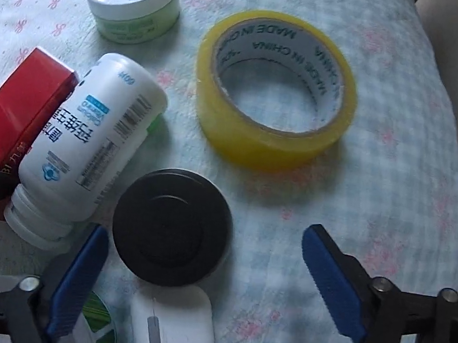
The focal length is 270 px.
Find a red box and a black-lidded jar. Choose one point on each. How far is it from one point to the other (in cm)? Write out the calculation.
Red box: pixel (22, 113), depth ≈ 12.9 cm
Black-lidded jar: pixel (172, 238), depth ≈ 12.2 cm
Offset in the image plane ≈ 10.8 cm
Depth offset = 12.9 - 12.2 = 0.7 cm
Distance = sqrt(offset in the image plane^2 + depth offset^2) = sqrt(10.8^2 + 0.7^2) = 10.8 cm
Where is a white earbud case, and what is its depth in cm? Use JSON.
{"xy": [174, 333], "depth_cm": 12.5}
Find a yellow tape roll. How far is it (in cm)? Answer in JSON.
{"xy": [275, 88], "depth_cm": 18.5}
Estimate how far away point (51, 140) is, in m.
0.122
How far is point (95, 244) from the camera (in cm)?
9.3
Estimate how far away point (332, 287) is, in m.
0.080
